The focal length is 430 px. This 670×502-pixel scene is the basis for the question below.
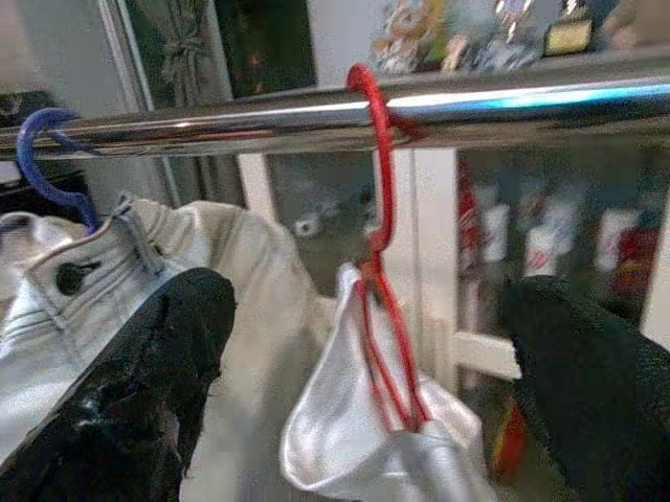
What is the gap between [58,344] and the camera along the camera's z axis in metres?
0.196

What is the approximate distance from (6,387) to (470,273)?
61.6 cm

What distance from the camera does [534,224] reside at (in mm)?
722

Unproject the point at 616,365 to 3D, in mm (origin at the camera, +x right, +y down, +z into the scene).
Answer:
(46, 20, 68)

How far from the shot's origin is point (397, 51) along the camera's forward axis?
3.215ft

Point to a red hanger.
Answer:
(379, 263)

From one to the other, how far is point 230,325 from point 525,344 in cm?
6.4

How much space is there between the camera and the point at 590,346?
0.242 ft

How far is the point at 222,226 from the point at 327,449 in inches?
7.07

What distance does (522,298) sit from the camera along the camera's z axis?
0.305 ft

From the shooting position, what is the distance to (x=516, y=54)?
2.802ft

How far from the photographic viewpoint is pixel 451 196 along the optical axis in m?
0.617

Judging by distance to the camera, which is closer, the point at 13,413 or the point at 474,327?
the point at 13,413

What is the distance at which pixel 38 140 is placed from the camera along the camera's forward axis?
0.213m

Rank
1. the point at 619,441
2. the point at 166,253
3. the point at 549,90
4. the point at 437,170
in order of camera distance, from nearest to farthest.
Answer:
1. the point at 619,441
2. the point at 549,90
3. the point at 166,253
4. the point at 437,170

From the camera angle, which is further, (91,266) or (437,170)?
(437,170)

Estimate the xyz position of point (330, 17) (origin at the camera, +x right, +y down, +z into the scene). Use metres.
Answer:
(-0.013, -0.571, 1.056)

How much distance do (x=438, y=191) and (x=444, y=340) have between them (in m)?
0.264
